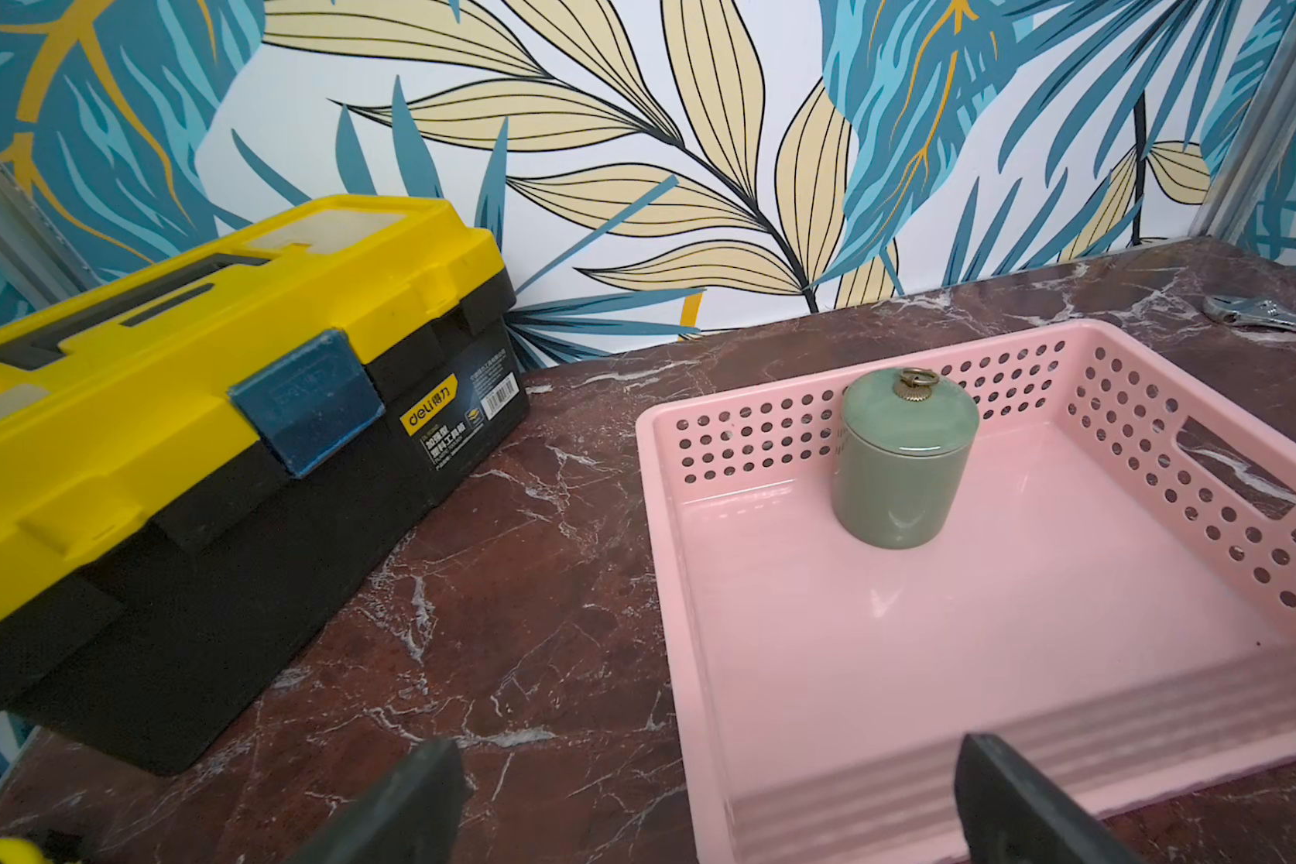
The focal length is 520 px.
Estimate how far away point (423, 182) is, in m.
0.460
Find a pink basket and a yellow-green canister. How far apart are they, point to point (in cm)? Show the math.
Pink basket: pixel (1170, 608), depth ≈ 30.3 cm
Yellow-green canister: pixel (906, 430), depth ≈ 29.8 cm
Offset across the image ≈ 18.3 cm
Depth offset = 30.3 - 29.8 = 0.5 cm
Straight-line distance = sqrt(offset across the image^2 + depth offset^2) = sqrt(18.3^2 + 0.5^2) = 18.3 cm
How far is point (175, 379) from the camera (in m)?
0.248
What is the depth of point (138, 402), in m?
0.238
